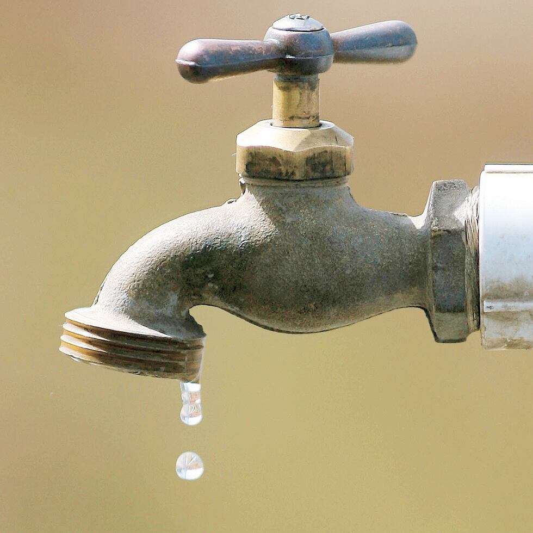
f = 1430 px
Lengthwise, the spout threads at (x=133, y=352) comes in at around 1.1 in.
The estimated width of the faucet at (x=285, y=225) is 3.5 in.
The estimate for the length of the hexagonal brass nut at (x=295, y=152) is 0.9 in.
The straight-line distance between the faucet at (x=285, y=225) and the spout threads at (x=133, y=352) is 1.5 in.
